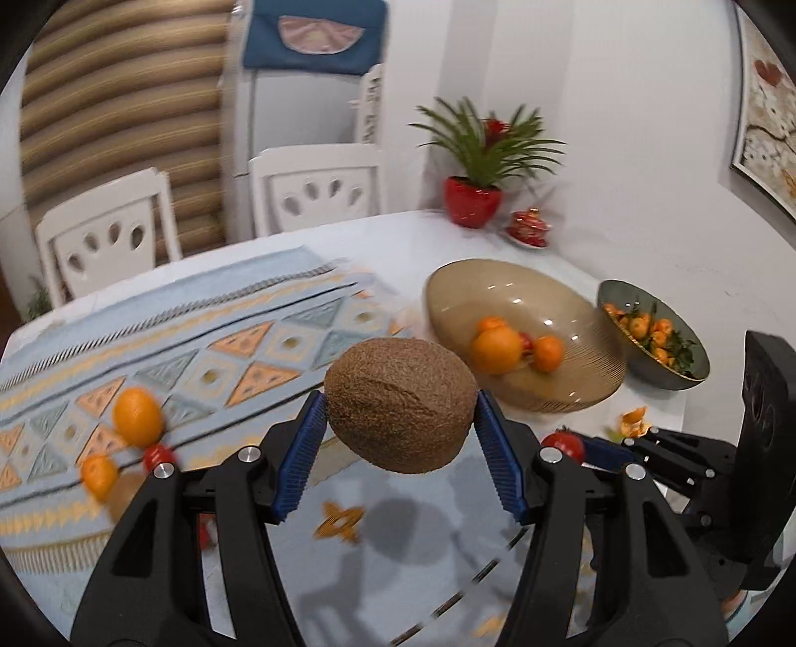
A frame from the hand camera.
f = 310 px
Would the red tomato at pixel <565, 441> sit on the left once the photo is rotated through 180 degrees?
yes
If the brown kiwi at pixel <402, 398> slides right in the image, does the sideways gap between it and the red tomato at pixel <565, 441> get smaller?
yes
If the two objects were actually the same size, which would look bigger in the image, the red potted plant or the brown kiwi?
the brown kiwi
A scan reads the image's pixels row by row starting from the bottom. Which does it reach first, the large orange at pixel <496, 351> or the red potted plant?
the large orange
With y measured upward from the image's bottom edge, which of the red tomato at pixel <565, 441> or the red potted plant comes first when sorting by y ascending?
the red tomato
